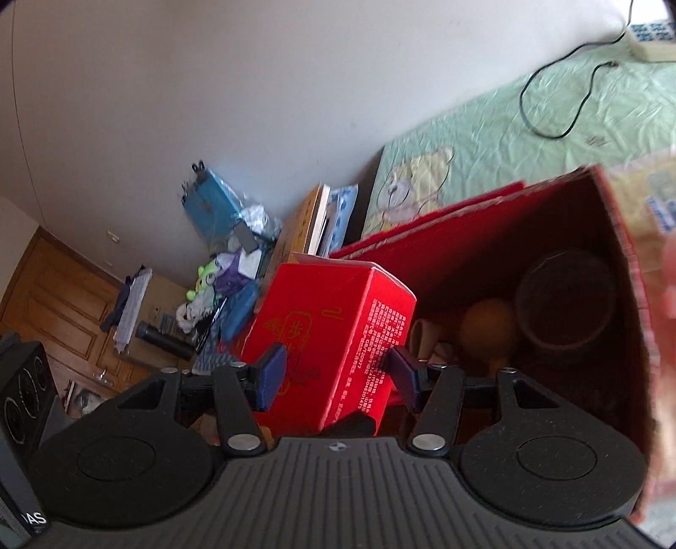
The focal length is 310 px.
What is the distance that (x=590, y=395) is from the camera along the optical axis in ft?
0.476

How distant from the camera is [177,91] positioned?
584 mm

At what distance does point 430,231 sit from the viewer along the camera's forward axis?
0.222 meters

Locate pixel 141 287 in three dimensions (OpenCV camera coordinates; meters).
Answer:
(-0.770, 0.052, 1.042)

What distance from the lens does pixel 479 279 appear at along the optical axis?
258 millimetres

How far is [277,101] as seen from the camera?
58.9 centimetres

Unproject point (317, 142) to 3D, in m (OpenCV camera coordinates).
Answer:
(-0.051, -0.299, 0.671)

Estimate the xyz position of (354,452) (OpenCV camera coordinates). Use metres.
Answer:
(0.003, 0.035, 0.054)

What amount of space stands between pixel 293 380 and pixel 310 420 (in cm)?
2.1

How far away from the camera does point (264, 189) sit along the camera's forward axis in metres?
0.840

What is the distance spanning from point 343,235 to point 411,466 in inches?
22.57

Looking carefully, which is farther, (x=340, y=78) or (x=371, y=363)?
(x=340, y=78)

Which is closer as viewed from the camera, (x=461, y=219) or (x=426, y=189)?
(x=461, y=219)

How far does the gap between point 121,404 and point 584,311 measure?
29.5 cm

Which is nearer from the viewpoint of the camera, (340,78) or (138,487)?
(138,487)

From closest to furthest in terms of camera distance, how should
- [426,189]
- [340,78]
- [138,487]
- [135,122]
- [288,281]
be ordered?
1. [138,487]
2. [288,281]
3. [426,189]
4. [340,78]
5. [135,122]

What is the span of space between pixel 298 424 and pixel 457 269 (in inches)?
7.41

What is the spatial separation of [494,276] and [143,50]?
82.0 cm

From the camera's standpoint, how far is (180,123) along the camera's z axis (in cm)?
67.1

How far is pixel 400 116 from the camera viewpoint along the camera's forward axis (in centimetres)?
56.5

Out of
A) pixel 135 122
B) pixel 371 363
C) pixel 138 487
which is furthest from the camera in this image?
pixel 135 122

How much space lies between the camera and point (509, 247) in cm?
21.3

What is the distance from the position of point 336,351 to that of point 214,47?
660mm
